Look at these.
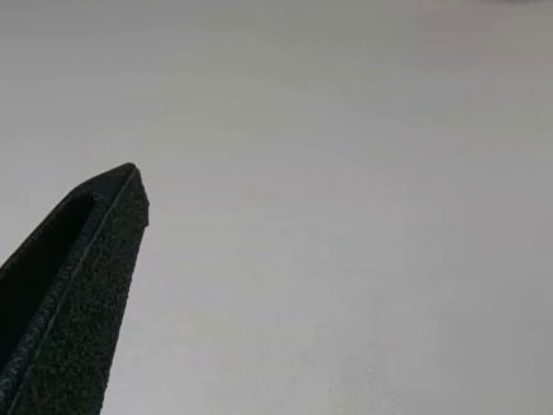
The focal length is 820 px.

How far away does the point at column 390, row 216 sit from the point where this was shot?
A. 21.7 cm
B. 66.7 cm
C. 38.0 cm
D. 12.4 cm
C
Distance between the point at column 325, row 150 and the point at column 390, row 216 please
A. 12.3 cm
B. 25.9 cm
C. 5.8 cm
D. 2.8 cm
C
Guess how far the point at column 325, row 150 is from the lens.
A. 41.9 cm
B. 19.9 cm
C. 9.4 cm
A
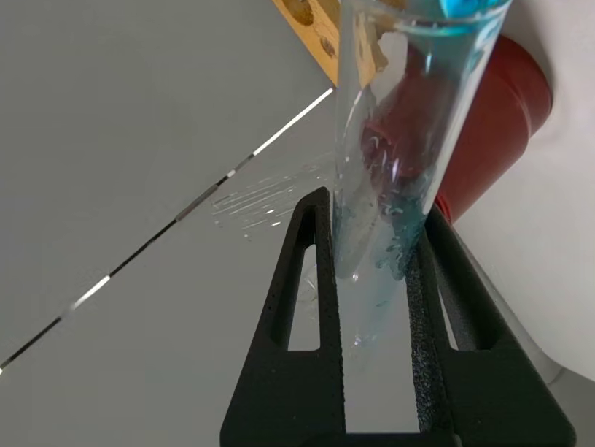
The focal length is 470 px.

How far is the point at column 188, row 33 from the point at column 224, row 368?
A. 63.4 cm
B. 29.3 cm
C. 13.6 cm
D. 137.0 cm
B
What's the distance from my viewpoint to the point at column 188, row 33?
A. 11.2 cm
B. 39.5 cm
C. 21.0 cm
B
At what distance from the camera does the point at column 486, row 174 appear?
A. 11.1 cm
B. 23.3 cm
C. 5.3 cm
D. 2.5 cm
B
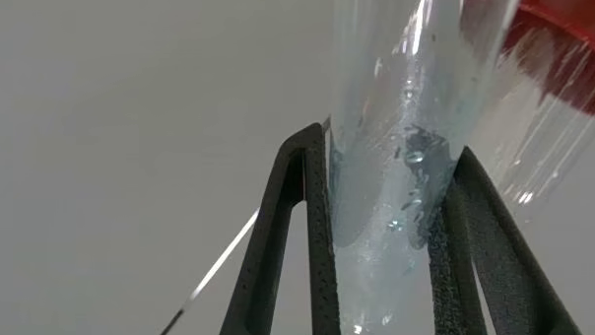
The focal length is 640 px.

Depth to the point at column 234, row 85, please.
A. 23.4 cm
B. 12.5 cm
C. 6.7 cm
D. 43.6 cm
D
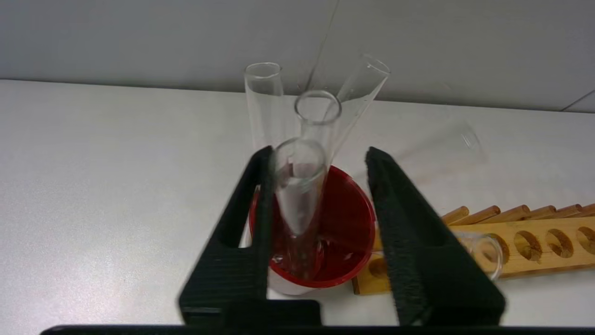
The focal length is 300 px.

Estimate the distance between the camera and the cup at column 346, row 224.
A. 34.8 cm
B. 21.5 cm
B
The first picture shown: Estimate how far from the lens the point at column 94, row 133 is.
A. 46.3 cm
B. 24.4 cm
A
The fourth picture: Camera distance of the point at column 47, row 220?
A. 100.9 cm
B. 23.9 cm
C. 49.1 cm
B
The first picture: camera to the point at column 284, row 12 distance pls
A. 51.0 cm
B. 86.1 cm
A
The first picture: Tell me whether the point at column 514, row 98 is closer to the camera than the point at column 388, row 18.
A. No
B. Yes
B
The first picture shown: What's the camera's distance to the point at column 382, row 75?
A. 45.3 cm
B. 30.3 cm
A
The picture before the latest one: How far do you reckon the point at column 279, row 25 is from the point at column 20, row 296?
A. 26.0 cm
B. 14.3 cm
A
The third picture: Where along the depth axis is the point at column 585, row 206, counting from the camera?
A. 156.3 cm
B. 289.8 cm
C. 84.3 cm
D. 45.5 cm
D
